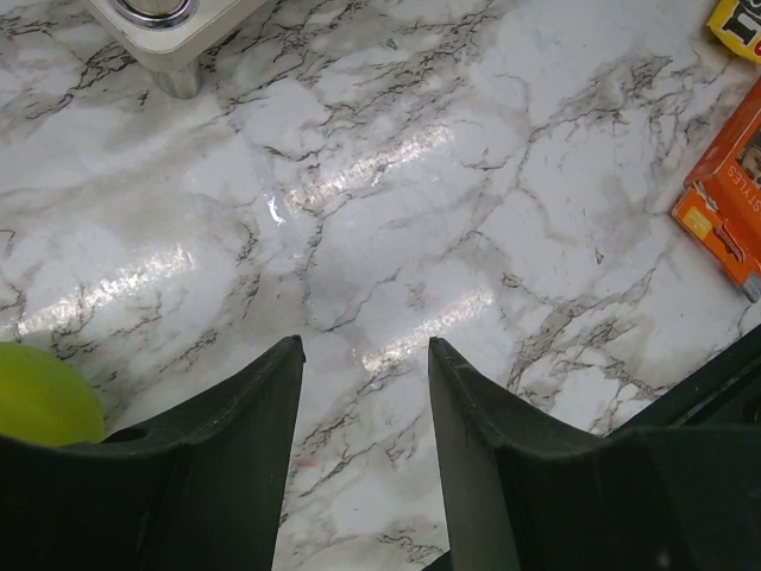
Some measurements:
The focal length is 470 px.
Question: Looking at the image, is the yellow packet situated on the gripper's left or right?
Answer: right

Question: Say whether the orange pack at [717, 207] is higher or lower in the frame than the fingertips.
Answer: higher

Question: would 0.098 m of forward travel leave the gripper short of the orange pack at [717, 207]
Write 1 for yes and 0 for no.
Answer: 1

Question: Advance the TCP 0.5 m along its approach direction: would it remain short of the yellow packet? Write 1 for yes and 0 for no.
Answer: 0

